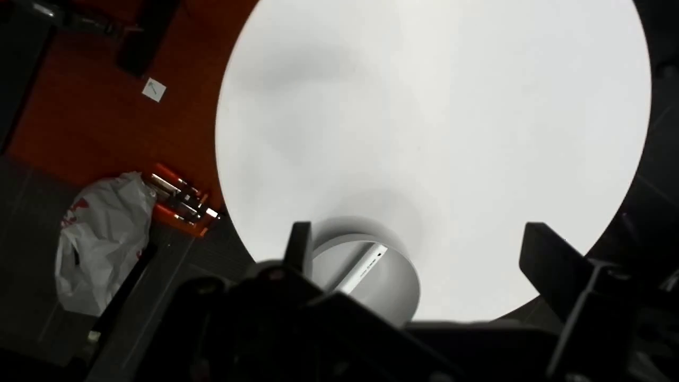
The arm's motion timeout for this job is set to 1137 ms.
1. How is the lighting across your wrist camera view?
The white surface is brightly lit, while the surroundings are quite dark.
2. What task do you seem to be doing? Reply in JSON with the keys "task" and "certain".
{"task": "picking up or placing a slim white object at a round grey dish", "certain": false}
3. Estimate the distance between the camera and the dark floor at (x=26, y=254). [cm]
125.8 centimeters.
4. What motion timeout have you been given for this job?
1137 ms
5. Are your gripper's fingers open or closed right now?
Wide open
